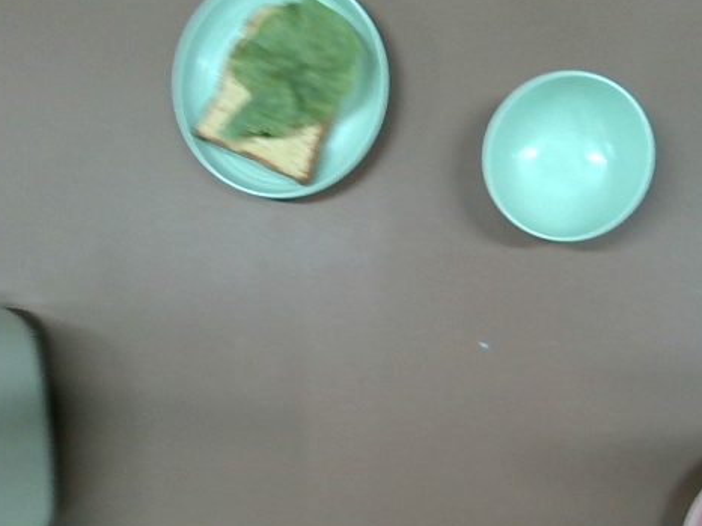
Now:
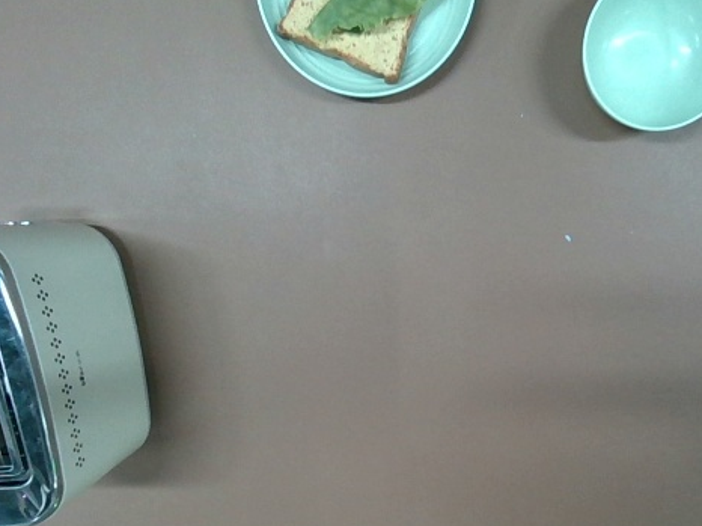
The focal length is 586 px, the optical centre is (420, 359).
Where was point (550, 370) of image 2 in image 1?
[465, 484]
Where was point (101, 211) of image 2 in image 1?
[26, 296]
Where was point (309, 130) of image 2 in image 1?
[225, 227]
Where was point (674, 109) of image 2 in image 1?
[588, 218]
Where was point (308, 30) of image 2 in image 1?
[220, 133]
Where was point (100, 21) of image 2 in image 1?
[38, 120]
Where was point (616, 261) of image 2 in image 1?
[536, 372]
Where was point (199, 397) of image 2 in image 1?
[106, 486]
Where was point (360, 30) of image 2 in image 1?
[270, 135]
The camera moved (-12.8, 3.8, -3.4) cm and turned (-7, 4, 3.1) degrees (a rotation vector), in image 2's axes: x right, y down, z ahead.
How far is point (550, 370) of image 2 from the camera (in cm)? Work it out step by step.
In image 1: (465, 484)
Lens distortion: small
Without the rotation = (465, 484) rotated by (7, -4, -3.1) degrees = (428, 409)
Disparity in x = 428 - 550 = -122 px
Pixels from centre = 428 - 420 = 8 px
Depth = (focal length × move right - pixels from centre × move ahead) / disparity = (586 × (-12.8) - 8 × (-3.4)) / (-122) = (-7500.8 - (-27.2)) / (-122) = -7473.6 / (-122) = 61.3 cm
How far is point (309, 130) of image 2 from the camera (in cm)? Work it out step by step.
In image 1: (225, 227)
Lens distortion: small
Without the rotation = (225, 227) rotated by (7, -4, -3.1) degrees = (161, 157)
Disparity in x = 161 - 309 = -148 px
Pixels from centre = 161 - 420 = -259 px
Depth = (focal length × move right - pixels from centre × move ahead) / disparity = (586 × (-12.8) - (-259) × (-3.4)) / (-148) = (-7500.8 - 880.6) / (-148) = -8381.4 / (-148) = 56.6 cm
